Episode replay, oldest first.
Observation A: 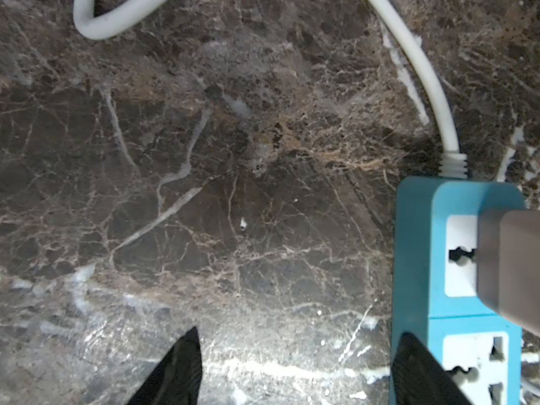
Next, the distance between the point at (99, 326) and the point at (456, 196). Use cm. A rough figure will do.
17 cm
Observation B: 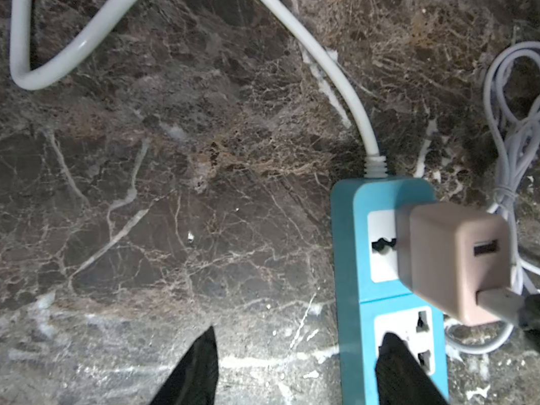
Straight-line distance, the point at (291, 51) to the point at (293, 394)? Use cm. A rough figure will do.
18 cm
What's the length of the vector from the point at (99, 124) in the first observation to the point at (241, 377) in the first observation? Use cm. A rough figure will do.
13 cm
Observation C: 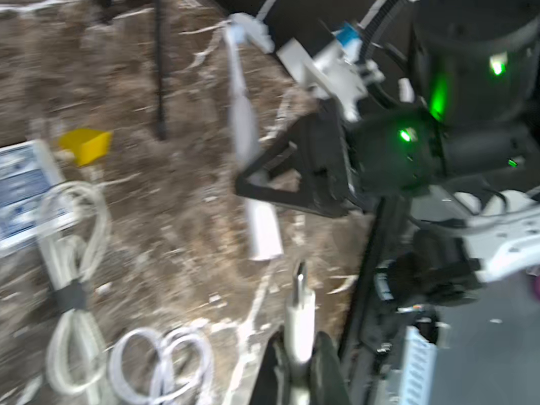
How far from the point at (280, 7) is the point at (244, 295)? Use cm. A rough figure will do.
52 cm
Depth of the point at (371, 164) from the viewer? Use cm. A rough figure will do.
22 cm
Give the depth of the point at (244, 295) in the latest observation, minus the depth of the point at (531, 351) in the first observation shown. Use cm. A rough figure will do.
22 cm
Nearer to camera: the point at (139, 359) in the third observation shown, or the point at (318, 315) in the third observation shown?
The point at (139, 359) in the third observation shown
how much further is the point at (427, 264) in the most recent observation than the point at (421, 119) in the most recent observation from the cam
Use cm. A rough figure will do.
21 cm
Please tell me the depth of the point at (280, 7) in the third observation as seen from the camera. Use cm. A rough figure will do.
64 cm
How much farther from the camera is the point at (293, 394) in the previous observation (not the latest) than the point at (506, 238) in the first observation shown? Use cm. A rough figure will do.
7 cm
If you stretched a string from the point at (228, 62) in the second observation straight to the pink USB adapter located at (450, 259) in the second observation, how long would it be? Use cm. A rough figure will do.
14 cm
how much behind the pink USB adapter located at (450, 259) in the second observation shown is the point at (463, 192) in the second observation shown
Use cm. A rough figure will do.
8 cm
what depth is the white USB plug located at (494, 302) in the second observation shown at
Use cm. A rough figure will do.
13 cm
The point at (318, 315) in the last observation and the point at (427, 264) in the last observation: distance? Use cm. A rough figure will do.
15 cm
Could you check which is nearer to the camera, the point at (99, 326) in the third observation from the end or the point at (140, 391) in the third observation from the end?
The point at (140, 391) in the third observation from the end
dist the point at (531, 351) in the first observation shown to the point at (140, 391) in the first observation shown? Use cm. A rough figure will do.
21 cm
